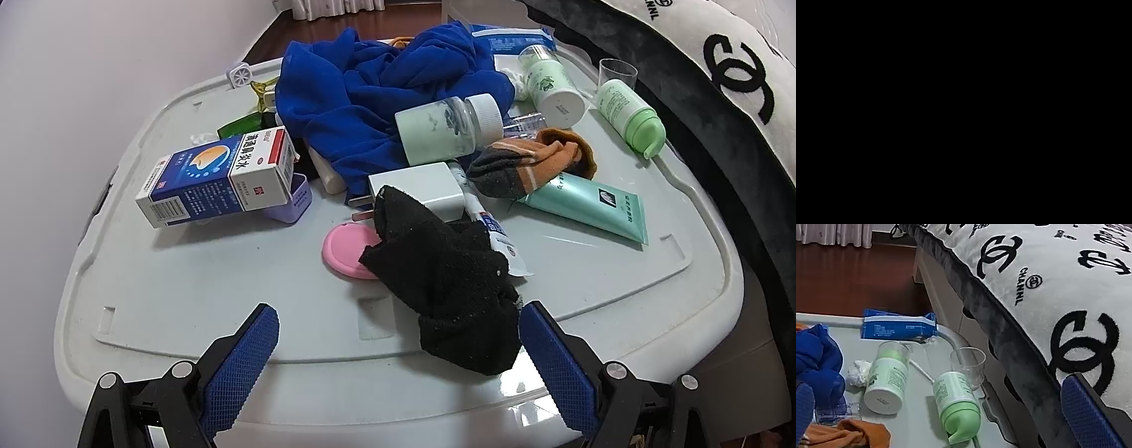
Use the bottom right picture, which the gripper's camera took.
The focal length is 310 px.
Q1. what is distance of the crumpled white tissue at (860,373) to the camera
A1. ~37.4 centimeters

Q2. The green pump bottle at (957,398) is how far from the camera?
A2. ~32.8 centimeters

Q3. Hey, how wide's the green pump bottle at (957,398)?
A3. ~4.6 centimeters

Q4. What distance is the pale green bottle at (888,379) from the camera at?
A4. ~34.1 centimeters

